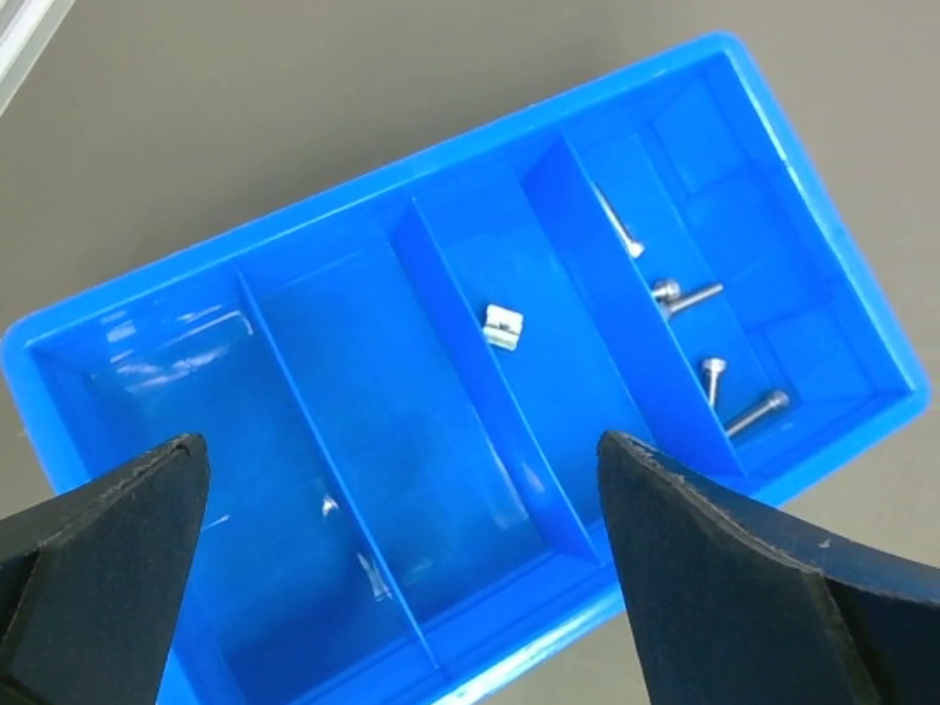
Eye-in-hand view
(1) To bring the small square nut at (503, 322) horizontally closer to the silver screw at (776, 400), is moving it rightward in the image the wrong way?
Solution: no
(2) If you sort the small square nut at (503, 322) and the silver screw at (776, 400) by x ascending, which is at index 0, the small square nut at (503, 322) or the silver screw at (776, 400)?
Solution: the small square nut
